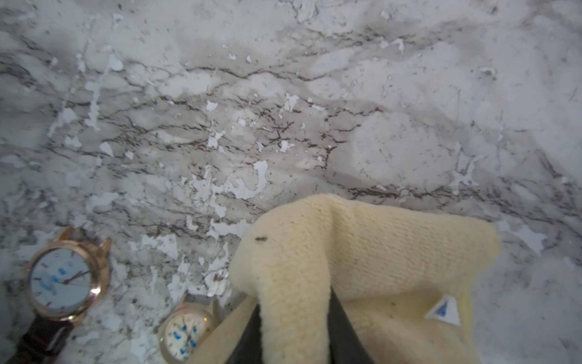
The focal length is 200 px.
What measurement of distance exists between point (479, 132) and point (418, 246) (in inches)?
3.63

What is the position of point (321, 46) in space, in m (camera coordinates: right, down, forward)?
(0.019, -0.077, 0.126)

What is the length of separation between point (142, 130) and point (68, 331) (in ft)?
0.36

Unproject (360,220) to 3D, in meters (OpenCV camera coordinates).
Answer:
(0.031, 0.016, 0.090)

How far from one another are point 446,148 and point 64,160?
8.88 inches

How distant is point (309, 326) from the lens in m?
0.06

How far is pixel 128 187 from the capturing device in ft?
0.38

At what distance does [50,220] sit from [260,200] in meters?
0.12

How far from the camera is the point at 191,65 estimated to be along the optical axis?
0.398 ft

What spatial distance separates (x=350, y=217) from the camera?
0.09 m

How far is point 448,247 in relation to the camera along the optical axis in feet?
0.29

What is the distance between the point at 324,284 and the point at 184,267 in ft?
0.28

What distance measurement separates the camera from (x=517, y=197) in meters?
0.13

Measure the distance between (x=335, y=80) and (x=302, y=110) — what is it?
0.03 meters

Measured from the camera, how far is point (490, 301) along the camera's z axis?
123 mm

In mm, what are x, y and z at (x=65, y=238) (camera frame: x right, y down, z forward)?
(-125, 30, 113)

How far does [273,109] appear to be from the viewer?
0.12 meters

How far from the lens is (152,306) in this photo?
0.372 ft
